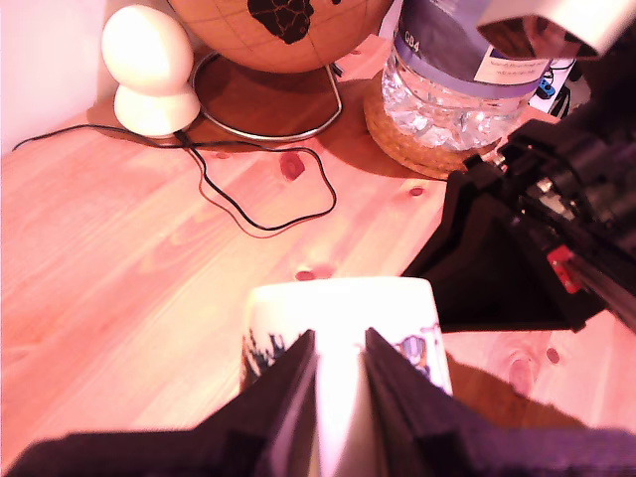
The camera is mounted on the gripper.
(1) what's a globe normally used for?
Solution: It's used for looking up places and seeing how the world is laid out.
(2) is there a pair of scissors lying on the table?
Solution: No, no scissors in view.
(3) Depth to the cup at <343, 308>, please. Use a full sentence.
Solution: The range from the camera to the cup at <343, 308> is 12.9 centimetres.
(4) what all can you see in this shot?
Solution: A white cup with a dark blue pattern, a globe, a white rounded object on a base, a thin black cable, a clear container with a label on a cork-like mat, a black device and blurry gripper fingers, on a wooden table.
